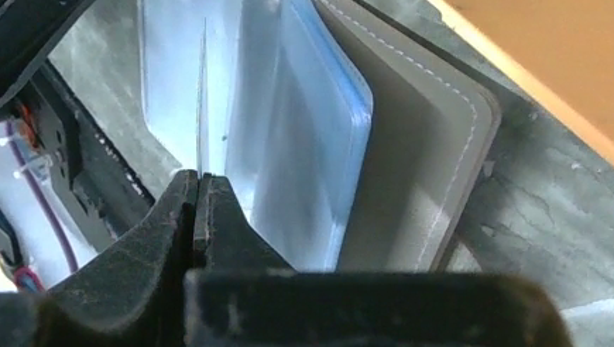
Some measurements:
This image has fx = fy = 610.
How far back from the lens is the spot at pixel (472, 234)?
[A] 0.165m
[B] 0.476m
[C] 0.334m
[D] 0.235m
A

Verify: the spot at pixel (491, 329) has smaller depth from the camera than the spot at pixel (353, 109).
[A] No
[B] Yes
B

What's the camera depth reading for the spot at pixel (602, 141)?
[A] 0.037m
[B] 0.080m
B

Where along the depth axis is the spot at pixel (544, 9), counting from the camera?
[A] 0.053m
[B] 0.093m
B

